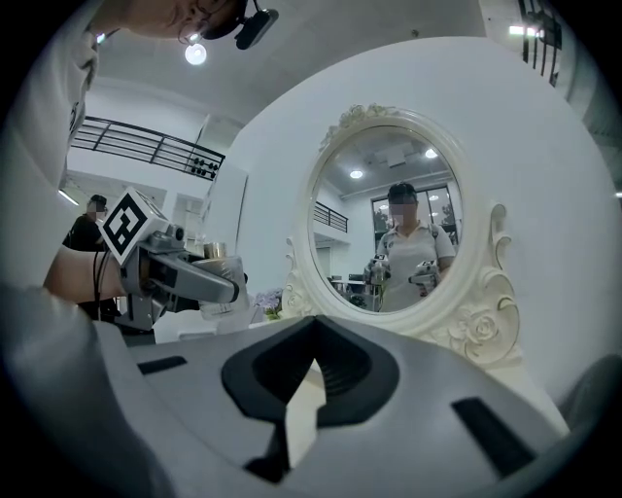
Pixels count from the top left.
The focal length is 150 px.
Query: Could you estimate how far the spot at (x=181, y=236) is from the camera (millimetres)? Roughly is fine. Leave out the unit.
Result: 167
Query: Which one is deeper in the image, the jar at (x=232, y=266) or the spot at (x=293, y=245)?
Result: spot at (x=293, y=245)
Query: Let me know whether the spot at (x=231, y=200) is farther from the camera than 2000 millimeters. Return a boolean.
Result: false
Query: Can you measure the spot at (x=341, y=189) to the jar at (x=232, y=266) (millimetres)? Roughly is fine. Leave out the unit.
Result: 423
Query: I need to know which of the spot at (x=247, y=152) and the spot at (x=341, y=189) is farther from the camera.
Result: spot at (x=247, y=152)
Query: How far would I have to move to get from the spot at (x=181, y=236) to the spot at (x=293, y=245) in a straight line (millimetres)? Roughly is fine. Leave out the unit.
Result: 369
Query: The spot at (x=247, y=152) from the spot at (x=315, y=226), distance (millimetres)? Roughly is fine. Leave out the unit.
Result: 1635
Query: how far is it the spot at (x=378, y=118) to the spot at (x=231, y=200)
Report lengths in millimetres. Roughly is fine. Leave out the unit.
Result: 1179
